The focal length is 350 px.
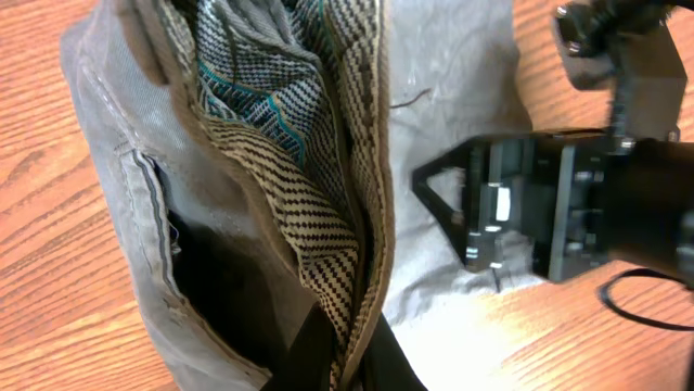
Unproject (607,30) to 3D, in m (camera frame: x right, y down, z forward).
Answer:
(0.114, -0.073, 0.153)

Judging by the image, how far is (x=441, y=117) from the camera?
0.836 feet

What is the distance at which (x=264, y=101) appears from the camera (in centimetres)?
20.8

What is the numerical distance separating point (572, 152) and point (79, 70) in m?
0.244

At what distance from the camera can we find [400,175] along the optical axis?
0.856 ft

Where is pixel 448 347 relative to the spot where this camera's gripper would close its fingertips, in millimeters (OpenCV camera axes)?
(86, 96, 206)

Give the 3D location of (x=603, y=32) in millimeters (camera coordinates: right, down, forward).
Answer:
(113, -73, 154)

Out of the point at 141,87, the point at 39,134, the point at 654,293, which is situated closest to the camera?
the point at 141,87

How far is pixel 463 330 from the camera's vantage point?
0.301m

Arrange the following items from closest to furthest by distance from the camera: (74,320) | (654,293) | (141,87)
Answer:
(141,87) → (74,320) → (654,293)

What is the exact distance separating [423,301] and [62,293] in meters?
0.270

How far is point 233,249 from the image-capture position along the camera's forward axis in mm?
214

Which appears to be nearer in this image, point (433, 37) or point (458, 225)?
point (458, 225)

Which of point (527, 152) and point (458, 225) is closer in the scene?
point (527, 152)

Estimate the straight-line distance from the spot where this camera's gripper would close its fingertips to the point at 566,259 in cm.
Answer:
11.2

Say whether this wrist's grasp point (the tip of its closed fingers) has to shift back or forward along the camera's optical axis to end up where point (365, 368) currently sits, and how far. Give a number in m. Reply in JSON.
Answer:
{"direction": "back", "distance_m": 0.034}

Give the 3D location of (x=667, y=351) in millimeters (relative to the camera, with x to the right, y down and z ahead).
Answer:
(307, 149, 336)

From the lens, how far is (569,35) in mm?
166

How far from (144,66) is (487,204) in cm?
18.6

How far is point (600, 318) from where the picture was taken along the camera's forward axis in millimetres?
318

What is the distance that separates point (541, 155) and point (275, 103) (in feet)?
0.469

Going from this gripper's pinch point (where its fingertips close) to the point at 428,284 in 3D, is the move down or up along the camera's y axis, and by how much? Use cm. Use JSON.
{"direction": "down", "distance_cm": 3.7}

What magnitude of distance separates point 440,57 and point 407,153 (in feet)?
0.232

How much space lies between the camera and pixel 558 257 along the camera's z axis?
0.152m

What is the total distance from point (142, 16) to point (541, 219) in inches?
8.76

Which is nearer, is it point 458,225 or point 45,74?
point 458,225

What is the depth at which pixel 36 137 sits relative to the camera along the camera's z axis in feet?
0.758
